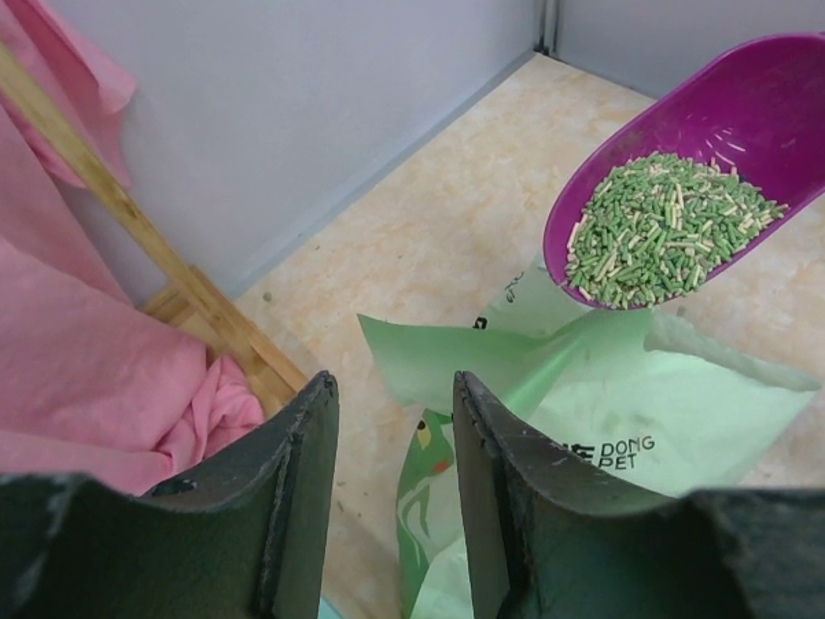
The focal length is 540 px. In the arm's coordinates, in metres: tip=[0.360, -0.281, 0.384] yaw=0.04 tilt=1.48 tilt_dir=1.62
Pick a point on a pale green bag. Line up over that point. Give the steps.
Pale green bag: pixel (670, 411)
Where the gripper would land: (484, 586)
Gap right in the image ≈ 0.110 m
Gap up in the image ≈ 0.042 m
Image right, in the arm's axes = (cos(yaw), sin(yaw)) = (cos(0.04), sin(0.04)) = (0.999, 0.040)
Image up, in the arm's axes = (-sin(yaw), cos(yaw)) = (-0.040, 0.999)
Move = gap right * image right + gap up * image up = 0.110 * (0.999, 0.040) + 0.042 * (-0.040, 0.999) = (0.108, 0.046) m
Goal = tip + move = (0.360, -0.281) + (0.108, 0.046) = (0.468, -0.235) m
Distance to move = sqrt(0.108^2 + 0.046^2) = 0.117 m
Lined up to begin with (within 0.02 m)? 0.117 >= 0.02, so no
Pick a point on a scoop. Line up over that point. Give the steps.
Scoop: pixel (750, 113)
Where the gripper would land: (484, 586)
Gap right in the image ≈ 0.128 m
Gap up in the image ≈ 0.099 m
Image right, in the arm's axes = (cos(yaw), sin(yaw)) = (cos(0.04), sin(0.04)) = (0.999, 0.040)
Image up, in the arm's axes = (-sin(yaw), cos(yaw)) = (-0.040, 0.999)
Move = gap right * image right + gap up * image up = 0.128 * (0.999, 0.040) + 0.099 * (-0.040, 0.999) = (0.124, 0.104) m
Goal = tip + move = (0.360, -0.281) + (0.124, 0.104) = (0.484, -0.177) m
Distance to move = sqrt(0.124^2 + 0.104^2) = 0.162 m
Lined up to begin with (within 0.02 m)? 0.162 >= 0.02, so no
